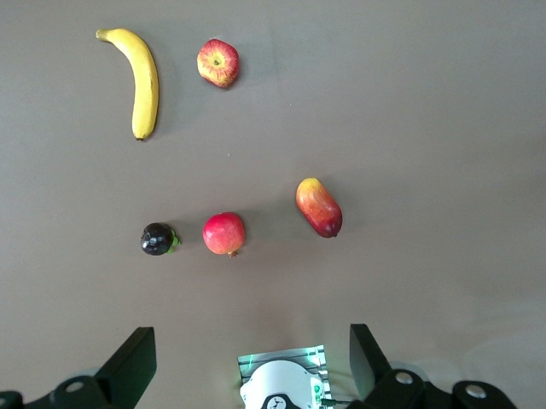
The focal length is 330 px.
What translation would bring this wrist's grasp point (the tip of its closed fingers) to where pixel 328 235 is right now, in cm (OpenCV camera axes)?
(10.9, -1.1, 46.0)

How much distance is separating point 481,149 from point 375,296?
359mm

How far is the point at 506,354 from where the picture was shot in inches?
29.42

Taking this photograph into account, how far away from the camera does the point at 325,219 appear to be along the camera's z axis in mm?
605

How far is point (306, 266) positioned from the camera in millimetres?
686

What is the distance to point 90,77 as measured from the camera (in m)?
0.59

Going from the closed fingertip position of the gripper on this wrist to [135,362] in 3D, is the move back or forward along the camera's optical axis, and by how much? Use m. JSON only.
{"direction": "back", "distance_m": 0.037}

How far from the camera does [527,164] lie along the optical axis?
2.065 ft

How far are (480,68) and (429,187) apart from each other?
0.23 m

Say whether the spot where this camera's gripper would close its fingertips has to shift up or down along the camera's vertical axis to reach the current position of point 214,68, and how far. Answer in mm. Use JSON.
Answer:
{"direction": "up", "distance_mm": 288}

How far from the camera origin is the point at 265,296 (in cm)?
70.5

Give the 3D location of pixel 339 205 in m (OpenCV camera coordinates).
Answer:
(0.125, -0.005, 0.652)

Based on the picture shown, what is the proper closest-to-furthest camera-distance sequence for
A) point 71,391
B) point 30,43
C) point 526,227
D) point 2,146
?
point 71,391
point 30,43
point 2,146
point 526,227

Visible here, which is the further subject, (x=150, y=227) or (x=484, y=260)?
(x=484, y=260)

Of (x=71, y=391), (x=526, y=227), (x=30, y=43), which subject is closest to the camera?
(x=71, y=391)

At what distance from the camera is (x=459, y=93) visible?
595 millimetres

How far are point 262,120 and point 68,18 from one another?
0.37 m

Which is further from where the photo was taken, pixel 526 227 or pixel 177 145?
pixel 526 227

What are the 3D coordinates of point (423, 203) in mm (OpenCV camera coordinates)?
(292, -10, 650)

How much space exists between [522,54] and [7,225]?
1.03m

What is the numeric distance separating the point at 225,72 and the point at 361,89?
24.3 cm

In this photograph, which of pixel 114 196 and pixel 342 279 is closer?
pixel 114 196

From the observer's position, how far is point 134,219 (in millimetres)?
657

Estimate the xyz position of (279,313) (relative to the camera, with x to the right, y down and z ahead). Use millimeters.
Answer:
(8, 229, 716)

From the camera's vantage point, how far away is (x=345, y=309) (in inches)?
28.12

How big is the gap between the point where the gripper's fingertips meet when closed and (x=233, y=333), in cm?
61.0

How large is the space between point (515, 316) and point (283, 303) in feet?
1.68
